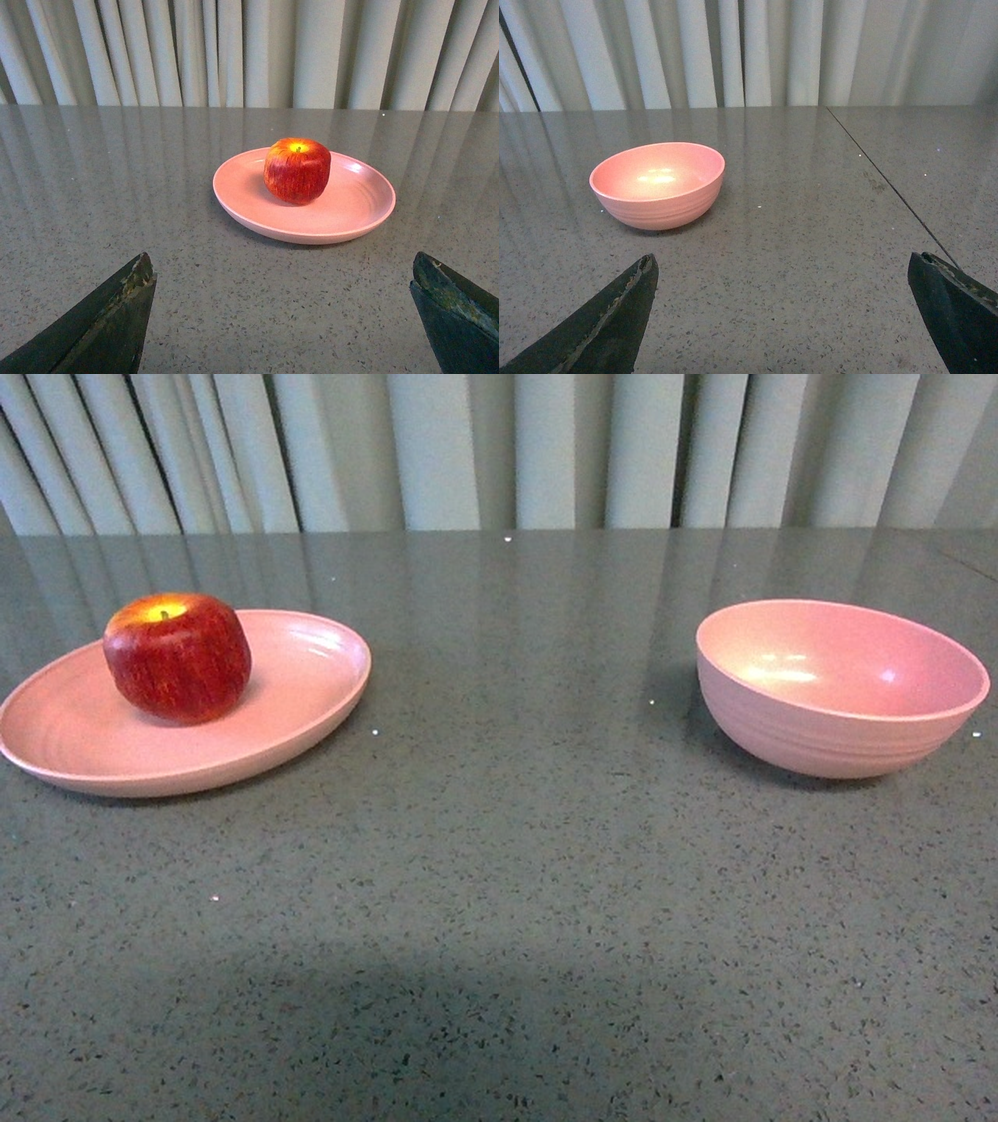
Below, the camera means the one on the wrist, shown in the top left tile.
Query: Estimate the distance from the camera to the apple at (297, 170).
Result: Maybe 30.7 centimetres.
Query: Quick one: depth of the plate at (354, 207)?
Result: Somewhere near 34.1 centimetres.
Query: Planning a pinch grasp: is the apple at (297, 170) narrower than the 3 centimetres finger gap? Yes or no?
Result: No
Query: I need the actual distance from the apple at (297, 170) to the plate at (354, 207), not the on-screen one.
Result: Estimated: 8.6 centimetres.
